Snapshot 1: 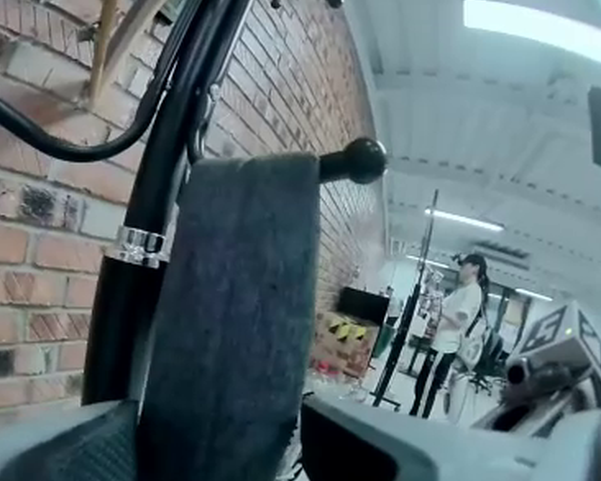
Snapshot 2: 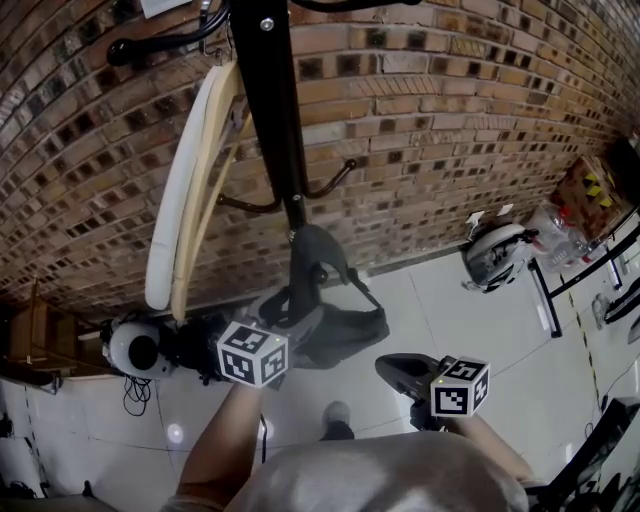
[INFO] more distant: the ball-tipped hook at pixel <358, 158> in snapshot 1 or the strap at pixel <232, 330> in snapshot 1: The ball-tipped hook
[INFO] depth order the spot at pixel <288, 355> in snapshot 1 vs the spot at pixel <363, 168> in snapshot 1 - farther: The spot at pixel <363, 168> in snapshot 1
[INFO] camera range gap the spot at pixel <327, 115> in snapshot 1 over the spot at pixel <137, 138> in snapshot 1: 1011 mm
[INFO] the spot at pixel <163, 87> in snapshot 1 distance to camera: 146 mm
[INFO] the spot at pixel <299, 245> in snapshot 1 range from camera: 91 mm
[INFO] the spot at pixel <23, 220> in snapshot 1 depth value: 193 mm
